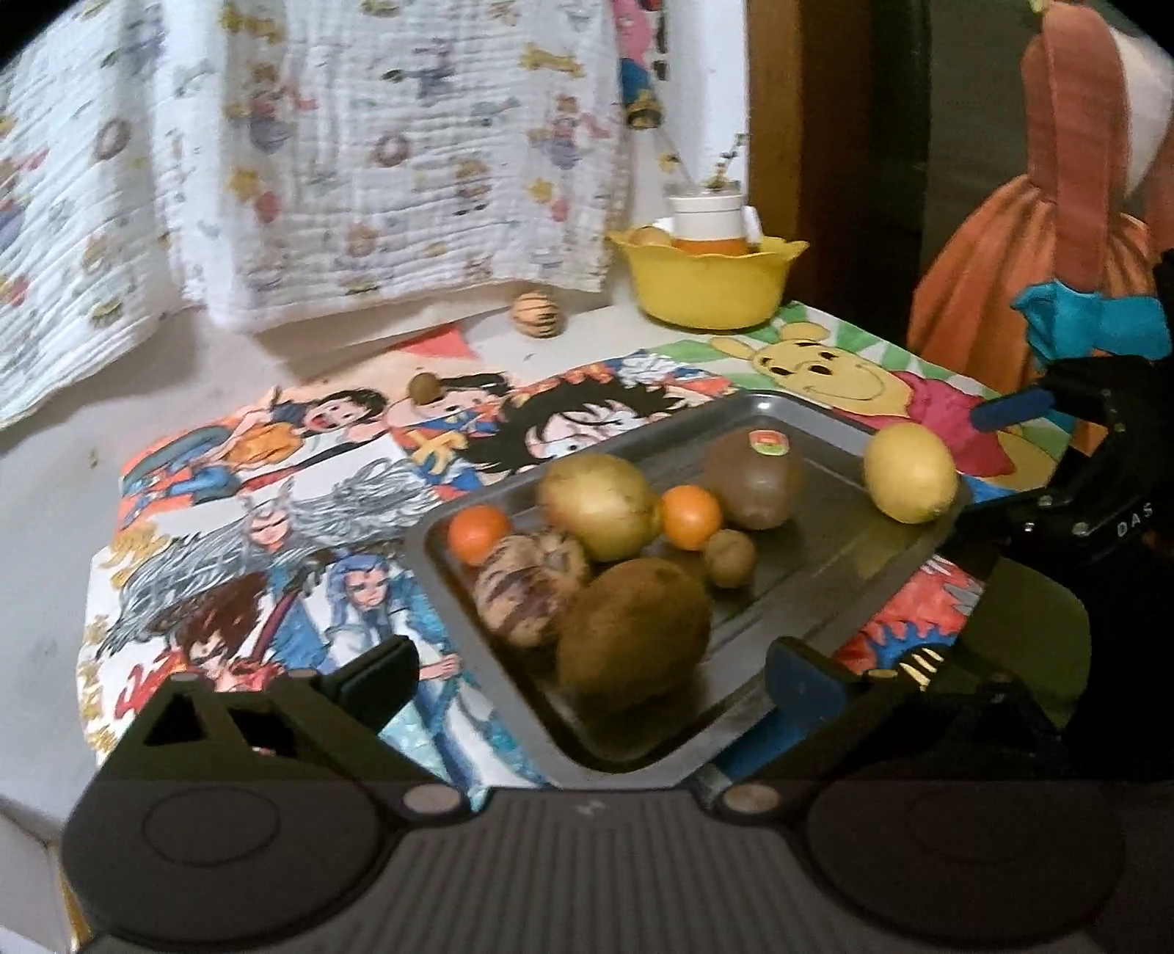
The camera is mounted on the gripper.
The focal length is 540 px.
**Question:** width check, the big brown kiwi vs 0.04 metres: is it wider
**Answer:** yep

